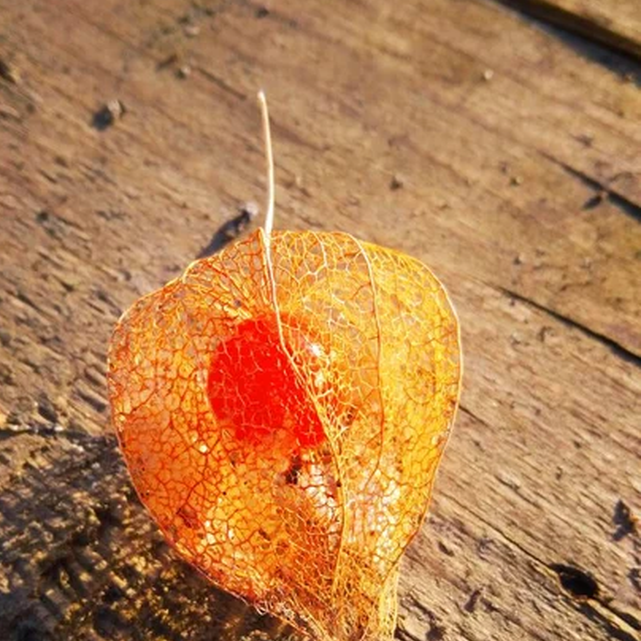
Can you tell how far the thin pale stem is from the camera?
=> About 0.150 m.
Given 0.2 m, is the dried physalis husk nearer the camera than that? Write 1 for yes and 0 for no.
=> 1
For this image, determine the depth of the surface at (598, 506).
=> About 0.159 m.
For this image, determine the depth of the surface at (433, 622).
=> About 0.150 m.
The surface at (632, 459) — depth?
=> About 0.163 m.
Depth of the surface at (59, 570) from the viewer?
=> About 0.148 m.
